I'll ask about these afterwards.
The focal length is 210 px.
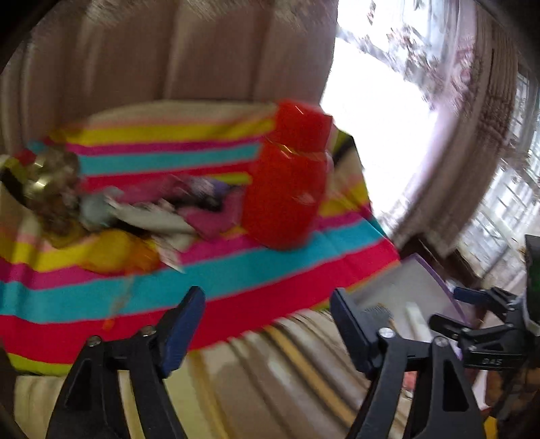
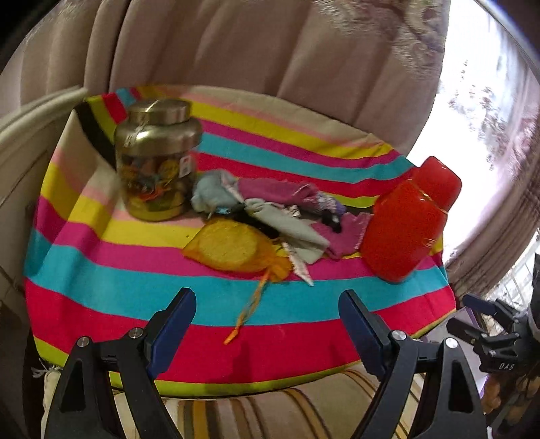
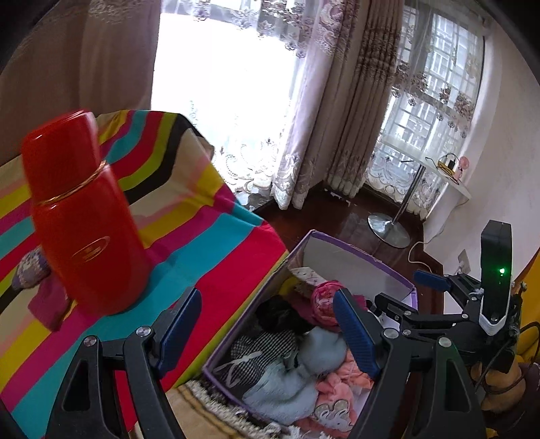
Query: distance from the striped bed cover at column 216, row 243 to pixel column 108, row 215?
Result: Around 18.8 centimeters.
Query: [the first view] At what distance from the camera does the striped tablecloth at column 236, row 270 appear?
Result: Its depth is about 30.8 centimeters.
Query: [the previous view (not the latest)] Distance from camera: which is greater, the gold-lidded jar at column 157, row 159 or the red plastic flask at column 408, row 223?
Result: I think the red plastic flask.
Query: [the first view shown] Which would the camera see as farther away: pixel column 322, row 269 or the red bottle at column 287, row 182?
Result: That would be pixel column 322, row 269.
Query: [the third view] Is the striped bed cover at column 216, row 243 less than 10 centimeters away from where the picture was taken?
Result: No.
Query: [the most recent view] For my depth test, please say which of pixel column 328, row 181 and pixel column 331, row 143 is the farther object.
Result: Looks like pixel column 328, row 181.
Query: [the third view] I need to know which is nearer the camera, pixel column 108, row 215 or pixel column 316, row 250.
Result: Pixel column 108, row 215 is in front.
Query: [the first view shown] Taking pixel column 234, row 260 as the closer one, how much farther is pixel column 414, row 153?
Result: 63.4 centimeters farther.
